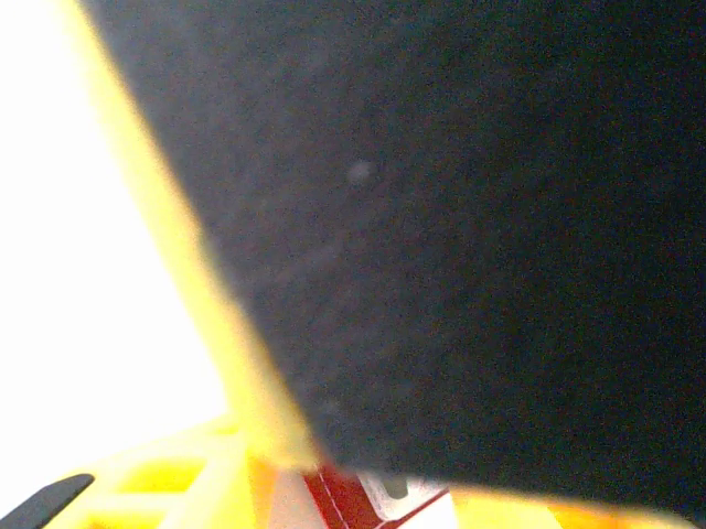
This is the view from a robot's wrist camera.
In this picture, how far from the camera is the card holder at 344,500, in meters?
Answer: around 0.098 m
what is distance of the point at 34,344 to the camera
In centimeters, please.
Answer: around 9.1 cm
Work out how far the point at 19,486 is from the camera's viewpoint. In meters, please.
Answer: around 0.089 m
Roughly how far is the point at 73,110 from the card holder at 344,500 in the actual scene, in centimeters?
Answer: around 10.6 cm
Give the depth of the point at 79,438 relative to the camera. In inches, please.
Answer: around 3.6 in
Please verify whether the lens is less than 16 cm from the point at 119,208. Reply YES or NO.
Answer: YES
